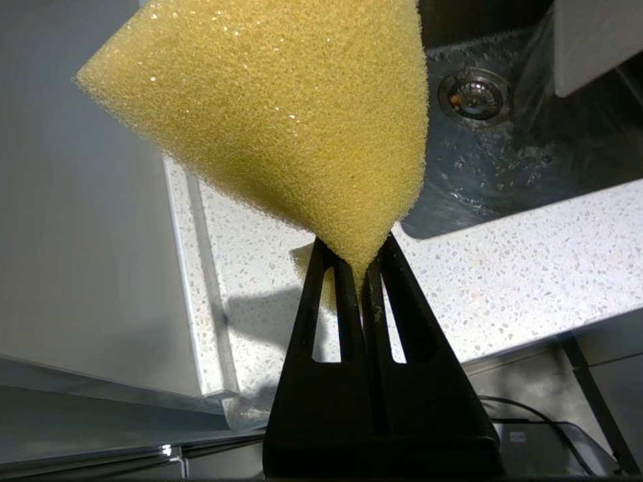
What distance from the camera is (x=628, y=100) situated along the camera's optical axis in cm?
66.8

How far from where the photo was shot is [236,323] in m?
0.331

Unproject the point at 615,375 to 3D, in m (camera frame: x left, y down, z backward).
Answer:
(-0.627, 0.286, -0.922)

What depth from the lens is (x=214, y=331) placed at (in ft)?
0.959

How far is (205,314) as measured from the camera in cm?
29.3

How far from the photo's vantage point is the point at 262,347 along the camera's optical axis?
12.70 inches

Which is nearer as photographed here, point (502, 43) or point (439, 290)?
point (439, 290)

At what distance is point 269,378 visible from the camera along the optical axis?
31.3 centimetres

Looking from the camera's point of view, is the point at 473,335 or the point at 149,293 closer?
the point at 149,293

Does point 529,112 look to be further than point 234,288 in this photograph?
Yes

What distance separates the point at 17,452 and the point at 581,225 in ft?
1.278

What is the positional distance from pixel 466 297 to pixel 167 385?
221 millimetres

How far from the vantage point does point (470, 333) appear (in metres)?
0.320

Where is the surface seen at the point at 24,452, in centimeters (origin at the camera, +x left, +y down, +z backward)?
(11.6, 8.3, -16.8)

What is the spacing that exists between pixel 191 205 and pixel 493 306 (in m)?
0.241

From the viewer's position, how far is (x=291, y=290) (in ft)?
1.118

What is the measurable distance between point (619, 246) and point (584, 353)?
79.5 cm

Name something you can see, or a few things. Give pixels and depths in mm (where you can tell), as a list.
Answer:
- tabletop (559, 268): 339 mm
- yellow sponge (291, 114)
